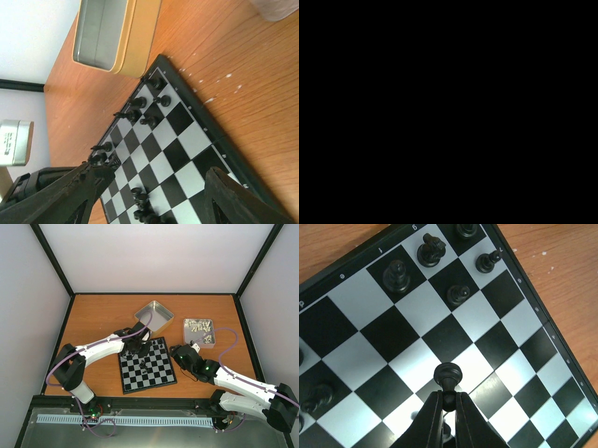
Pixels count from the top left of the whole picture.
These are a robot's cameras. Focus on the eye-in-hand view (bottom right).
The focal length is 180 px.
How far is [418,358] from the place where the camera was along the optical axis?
0.143 meters

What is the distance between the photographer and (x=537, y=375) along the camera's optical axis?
0.173 m

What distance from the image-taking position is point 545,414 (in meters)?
0.179

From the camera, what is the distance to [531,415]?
0.175 meters

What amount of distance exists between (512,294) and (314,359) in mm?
162

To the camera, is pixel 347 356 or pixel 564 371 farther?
pixel 564 371

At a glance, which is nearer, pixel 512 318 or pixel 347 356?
pixel 347 356

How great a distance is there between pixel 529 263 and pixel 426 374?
0.147 metres

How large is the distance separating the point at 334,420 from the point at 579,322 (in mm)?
253

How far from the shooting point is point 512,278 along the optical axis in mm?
159

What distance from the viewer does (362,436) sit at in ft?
0.447

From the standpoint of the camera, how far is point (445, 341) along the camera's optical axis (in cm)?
14.7

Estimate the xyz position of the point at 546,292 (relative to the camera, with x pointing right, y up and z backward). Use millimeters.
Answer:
(103, 46, -188)

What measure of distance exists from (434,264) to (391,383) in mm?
95

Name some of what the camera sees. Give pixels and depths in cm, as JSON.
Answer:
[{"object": "knight", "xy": [430, 250], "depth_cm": 11.9}, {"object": "black pawn", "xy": [447, 374], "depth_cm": 9.5}]

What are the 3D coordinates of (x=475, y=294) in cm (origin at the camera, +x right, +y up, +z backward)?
(2.3, 3.4, -15.1)

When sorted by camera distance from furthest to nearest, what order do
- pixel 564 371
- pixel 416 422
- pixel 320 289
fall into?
pixel 564 371
pixel 320 289
pixel 416 422

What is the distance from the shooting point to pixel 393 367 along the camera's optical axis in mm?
138
